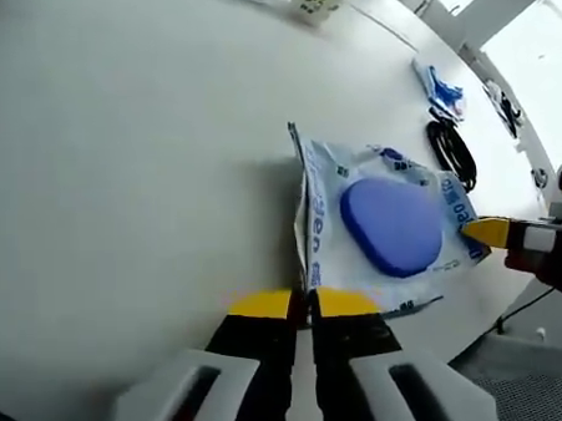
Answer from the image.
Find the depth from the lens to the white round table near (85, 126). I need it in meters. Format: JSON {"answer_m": 0.109}
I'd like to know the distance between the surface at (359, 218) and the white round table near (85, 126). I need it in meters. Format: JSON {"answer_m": 0.169}
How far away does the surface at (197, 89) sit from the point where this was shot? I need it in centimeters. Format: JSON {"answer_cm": 15.1}
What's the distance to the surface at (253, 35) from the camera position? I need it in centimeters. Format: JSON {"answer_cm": 19.7}
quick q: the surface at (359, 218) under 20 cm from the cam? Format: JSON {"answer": true}
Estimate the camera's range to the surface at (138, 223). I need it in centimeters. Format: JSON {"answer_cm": 11.2}
